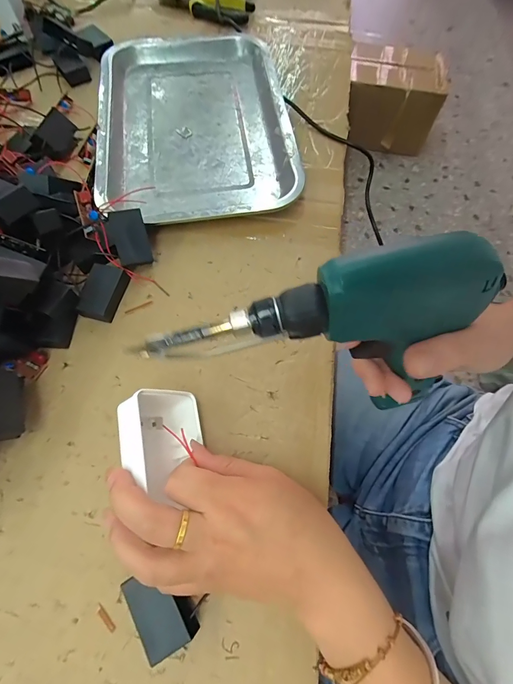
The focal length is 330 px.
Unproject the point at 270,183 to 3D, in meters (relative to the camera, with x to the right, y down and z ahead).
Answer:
(0.015, -0.172, 0.361)

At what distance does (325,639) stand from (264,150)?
0.432 metres

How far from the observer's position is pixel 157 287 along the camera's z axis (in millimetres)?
310

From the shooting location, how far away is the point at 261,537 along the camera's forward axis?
0.597 ft

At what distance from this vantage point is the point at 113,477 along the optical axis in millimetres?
198

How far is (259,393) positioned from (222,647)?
0.166 meters

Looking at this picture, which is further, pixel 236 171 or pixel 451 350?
pixel 236 171

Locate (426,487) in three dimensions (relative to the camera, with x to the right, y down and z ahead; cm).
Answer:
(16.8, 14.4, 32.7)

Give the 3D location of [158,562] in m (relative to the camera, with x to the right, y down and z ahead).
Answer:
(-0.052, 0.118, 0.177)

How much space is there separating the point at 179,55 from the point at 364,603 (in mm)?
615

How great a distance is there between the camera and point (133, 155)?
1.226 ft

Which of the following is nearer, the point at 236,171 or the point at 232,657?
the point at 232,657

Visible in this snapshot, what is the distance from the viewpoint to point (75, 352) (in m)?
0.285

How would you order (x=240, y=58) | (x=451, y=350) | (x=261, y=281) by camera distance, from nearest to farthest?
1. (x=451, y=350)
2. (x=261, y=281)
3. (x=240, y=58)

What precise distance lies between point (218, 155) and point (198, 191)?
5.6cm

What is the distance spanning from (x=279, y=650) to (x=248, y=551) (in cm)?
8.9

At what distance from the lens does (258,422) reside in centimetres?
26.4

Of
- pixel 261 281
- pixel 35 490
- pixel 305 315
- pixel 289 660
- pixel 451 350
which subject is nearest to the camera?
pixel 305 315

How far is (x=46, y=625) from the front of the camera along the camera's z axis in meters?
0.213

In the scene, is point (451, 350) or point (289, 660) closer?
point (451, 350)

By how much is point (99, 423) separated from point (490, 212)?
1756mm

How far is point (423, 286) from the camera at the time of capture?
0.148 m

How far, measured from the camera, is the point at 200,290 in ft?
1.019
